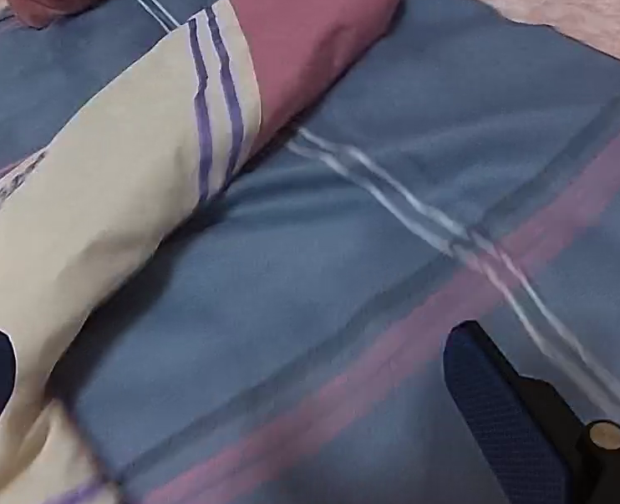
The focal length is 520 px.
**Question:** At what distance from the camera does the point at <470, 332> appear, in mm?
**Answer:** 111mm, roughly.

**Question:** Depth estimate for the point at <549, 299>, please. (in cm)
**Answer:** Maybe 24.6cm.

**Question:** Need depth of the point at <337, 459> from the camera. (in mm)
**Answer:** I'd say 222mm.

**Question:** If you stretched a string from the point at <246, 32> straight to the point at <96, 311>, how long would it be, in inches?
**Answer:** ~8.7in

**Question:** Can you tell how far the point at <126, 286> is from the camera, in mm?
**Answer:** I'd say 296mm.

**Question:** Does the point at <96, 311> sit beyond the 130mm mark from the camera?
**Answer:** yes

